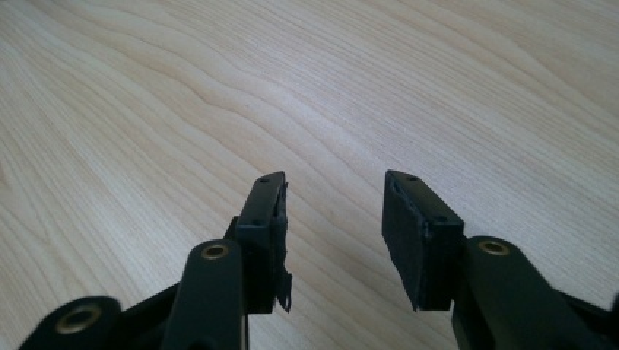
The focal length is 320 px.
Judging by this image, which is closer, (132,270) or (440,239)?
(440,239)

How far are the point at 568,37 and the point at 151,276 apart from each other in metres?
0.244

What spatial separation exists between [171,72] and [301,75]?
7.9cm

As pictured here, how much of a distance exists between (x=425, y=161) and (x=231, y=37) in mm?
137

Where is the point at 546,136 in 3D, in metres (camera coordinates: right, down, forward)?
(0.113, -0.018, 0.150)

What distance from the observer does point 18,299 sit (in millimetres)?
150

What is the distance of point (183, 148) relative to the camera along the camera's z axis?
17.0 centimetres

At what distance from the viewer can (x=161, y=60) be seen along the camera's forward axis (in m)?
0.194

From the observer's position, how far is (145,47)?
0.200 m

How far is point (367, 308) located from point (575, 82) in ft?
0.499

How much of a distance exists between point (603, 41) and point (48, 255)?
11.92 inches

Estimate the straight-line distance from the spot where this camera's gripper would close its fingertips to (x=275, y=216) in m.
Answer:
0.038

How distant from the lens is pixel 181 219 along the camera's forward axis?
0.509ft

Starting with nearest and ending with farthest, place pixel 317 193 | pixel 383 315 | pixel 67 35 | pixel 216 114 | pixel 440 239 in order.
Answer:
pixel 440 239, pixel 383 315, pixel 317 193, pixel 216 114, pixel 67 35

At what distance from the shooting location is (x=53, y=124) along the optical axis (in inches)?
7.31

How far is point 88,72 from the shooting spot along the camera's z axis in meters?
0.198

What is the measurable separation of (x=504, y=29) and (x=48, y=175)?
10.38 inches

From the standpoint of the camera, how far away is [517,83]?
16.1cm

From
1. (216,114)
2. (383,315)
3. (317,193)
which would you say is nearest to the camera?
(383,315)

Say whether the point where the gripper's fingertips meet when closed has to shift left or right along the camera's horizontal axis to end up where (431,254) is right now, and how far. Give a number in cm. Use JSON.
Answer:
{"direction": "right", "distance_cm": 1.9}

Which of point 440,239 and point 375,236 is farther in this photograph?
point 375,236

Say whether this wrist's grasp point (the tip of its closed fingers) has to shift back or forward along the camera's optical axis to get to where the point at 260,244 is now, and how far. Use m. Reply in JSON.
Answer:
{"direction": "back", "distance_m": 0.040}

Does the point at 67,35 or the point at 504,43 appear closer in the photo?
the point at 504,43

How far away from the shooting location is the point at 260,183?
9.4cm

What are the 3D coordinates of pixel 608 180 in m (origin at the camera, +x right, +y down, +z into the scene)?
(0.133, 0.002, 0.140)

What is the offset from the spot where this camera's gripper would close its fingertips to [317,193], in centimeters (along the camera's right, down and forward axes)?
(-0.5, 0.2, 4.0)

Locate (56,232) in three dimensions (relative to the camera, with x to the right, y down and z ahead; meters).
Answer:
(-0.129, 0.030, 0.160)
